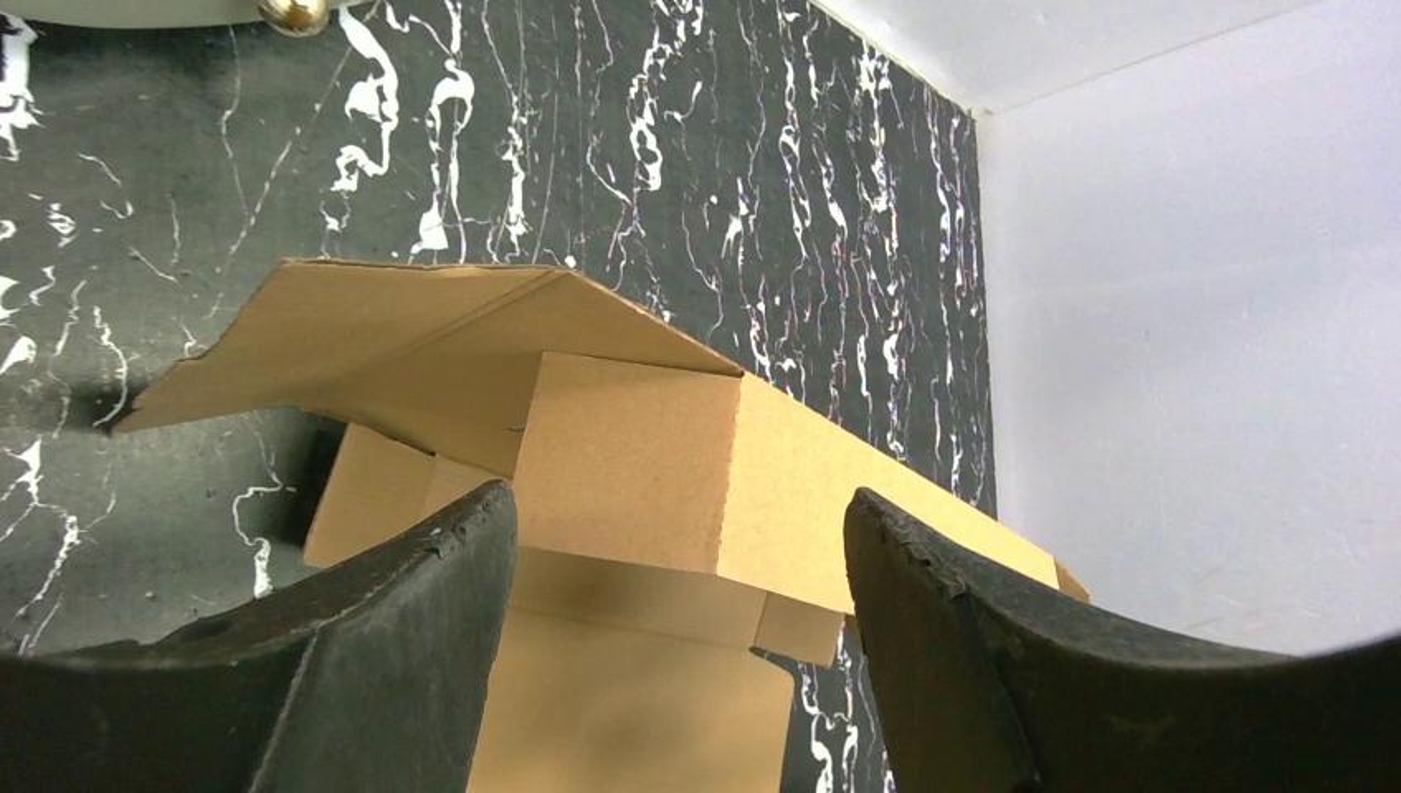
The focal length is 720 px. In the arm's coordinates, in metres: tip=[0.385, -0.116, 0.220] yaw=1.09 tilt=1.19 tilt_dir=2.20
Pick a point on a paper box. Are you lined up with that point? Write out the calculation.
Paper box: at (493, 372)
Spot straight below the gripper: (332, 483)
Offset right in the image ≈ 0.016 m
Offset up in the image ≈ 0.036 m
Image right, in the arm's axes = (cos(yaw), sin(yaw)) = (cos(1.09), sin(1.09)) = (0.462, 0.887)
Image up, in the arm's axes = (-sin(yaw), cos(yaw)) = (-0.887, 0.462)
Move = offset right * image right + offset up * image up = 0.016 * (0.462, 0.887) + 0.036 * (-0.887, 0.462) = (-0.025, 0.031) m
Target = tip + move = (0.385, -0.116) + (-0.025, 0.031) = (0.360, -0.085) m
Distance to move = sqrt((-0.025)^2 + 0.031^2) = 0.040 m
Lined up (within 0.02 m)? 0.040 >= 0.02, so no
